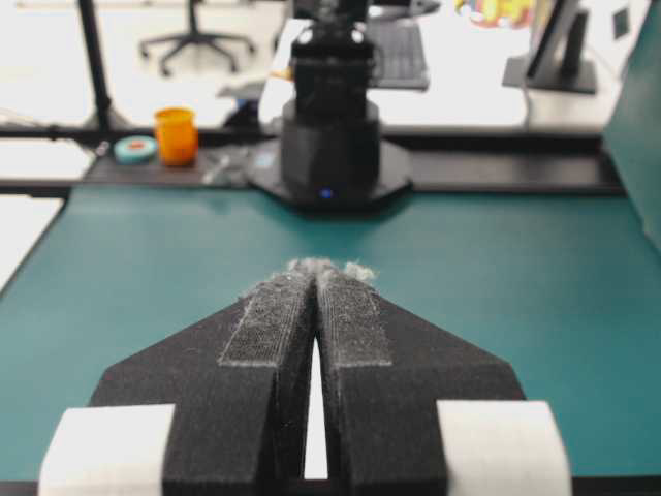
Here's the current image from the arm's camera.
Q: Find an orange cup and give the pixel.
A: (176, 133)
